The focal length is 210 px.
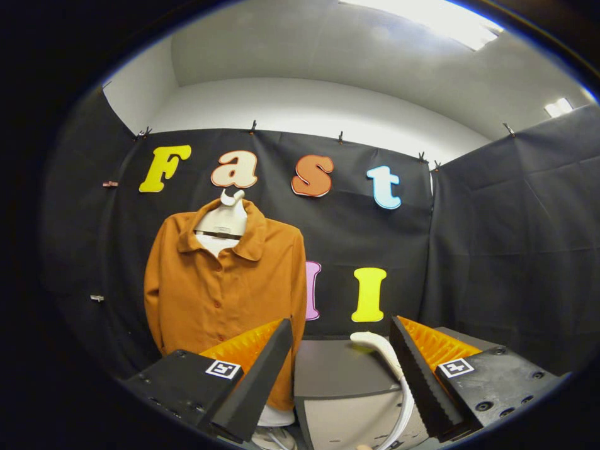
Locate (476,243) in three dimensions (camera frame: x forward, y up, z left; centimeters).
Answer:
(70.8, -9.2, -82.5)

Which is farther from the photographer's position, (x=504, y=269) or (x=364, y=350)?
(x=504, y=269)

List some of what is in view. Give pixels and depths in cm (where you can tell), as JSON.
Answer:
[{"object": "white dummy torso", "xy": [223, 220], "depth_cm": 51.4}, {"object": "paler grey panel", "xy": [350, 421]}, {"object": "orange button-up shirt", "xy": [225, 288], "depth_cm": 43.5}, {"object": "curved white hose", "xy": [407, 402]}, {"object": "grey table", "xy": [335, 373], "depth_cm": 33.0}]

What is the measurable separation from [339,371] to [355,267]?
615 millimetres

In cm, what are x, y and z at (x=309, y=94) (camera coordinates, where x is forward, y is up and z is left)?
(165.7, 147.5, -0.6)

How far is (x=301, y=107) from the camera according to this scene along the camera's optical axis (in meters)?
1.596

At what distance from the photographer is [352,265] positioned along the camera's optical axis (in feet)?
2.972

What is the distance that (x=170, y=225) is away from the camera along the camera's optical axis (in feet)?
1.618

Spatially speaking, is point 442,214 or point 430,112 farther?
point 430,112

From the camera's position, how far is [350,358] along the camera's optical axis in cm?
39.9

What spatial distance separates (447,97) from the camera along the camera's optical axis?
1463 mm

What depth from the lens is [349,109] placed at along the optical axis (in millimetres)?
1640

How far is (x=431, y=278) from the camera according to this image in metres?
0.883

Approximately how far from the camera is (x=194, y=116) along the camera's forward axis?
1506 mm

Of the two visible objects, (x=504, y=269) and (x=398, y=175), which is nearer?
(x=504, y=269)

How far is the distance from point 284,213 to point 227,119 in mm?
1303

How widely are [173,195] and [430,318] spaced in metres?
1.487

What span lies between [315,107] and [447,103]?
1624mm
